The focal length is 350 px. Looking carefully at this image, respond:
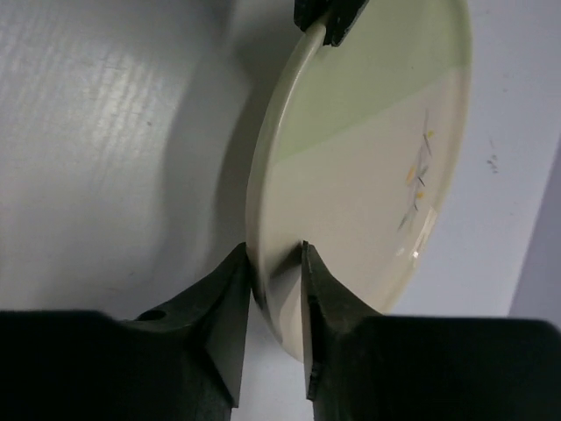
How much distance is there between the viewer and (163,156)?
149 millimetres

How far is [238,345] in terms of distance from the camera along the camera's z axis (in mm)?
109

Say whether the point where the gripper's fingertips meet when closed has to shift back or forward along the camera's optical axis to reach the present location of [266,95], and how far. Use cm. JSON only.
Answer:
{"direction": "forward", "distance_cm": 2.6}

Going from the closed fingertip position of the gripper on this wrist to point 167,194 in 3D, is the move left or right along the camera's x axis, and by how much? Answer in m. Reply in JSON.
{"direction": "left", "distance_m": 0.048}

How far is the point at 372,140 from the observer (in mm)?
173

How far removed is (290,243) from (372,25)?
0.100 metres

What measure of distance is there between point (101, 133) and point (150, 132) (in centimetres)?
1.9

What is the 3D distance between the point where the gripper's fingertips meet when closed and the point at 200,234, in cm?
4.1

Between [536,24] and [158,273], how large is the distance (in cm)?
43.8

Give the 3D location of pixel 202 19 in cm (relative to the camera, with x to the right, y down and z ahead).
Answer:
(-3.7, -8.2, 14.9)

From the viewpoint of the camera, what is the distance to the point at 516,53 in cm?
34.0

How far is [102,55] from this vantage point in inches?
5.09

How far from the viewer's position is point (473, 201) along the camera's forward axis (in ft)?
1.099

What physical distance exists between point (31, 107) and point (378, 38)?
141mm

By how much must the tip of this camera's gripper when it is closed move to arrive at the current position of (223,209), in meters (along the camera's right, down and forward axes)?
(-0.027, -0.018, 0.022)

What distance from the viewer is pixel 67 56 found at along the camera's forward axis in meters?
0.123

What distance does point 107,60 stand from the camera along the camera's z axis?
131 millimetres

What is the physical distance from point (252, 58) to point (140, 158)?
7.2 centimetres

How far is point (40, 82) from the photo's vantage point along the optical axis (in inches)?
4.71

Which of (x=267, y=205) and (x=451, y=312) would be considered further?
(x=451, y=312)

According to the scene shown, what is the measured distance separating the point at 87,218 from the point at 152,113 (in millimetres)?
50

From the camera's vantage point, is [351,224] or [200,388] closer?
[200,388]

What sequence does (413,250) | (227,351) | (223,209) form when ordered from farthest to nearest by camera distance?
(413,250)
(223,209)
(227,351)

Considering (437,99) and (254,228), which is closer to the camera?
(254,228)

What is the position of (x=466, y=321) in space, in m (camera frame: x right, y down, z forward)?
(0.018, 0.011, 0.033)

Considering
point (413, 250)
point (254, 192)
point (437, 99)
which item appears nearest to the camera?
point (254, 192)

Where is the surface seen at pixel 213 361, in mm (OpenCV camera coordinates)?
(-16, 32, 72)
